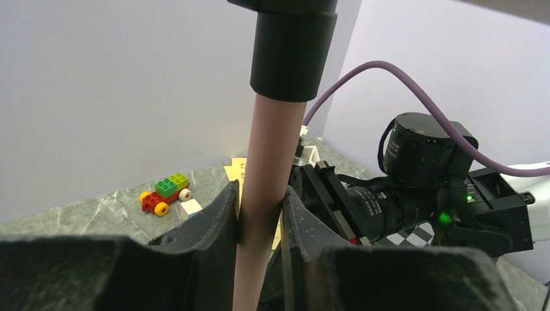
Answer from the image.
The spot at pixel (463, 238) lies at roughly 10in from the camera.
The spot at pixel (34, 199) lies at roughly 20in from the camera.
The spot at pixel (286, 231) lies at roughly 4in from the camera.
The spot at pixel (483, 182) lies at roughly 11in from the camera.
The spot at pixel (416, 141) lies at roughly 9in from the camera.
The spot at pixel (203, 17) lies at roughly 22in from the camera.
